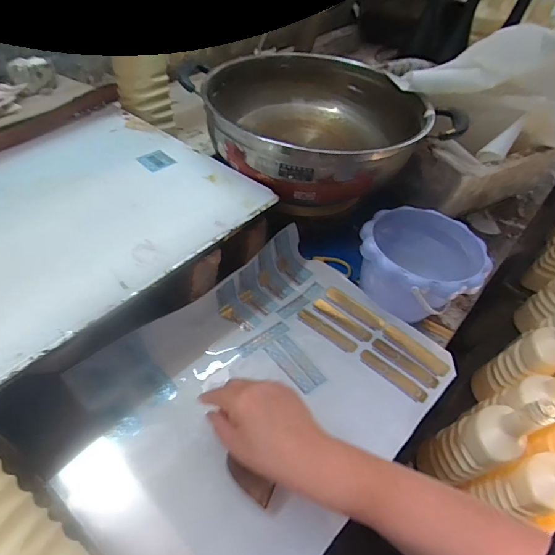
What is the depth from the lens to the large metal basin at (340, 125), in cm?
59.1
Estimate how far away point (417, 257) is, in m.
0.484
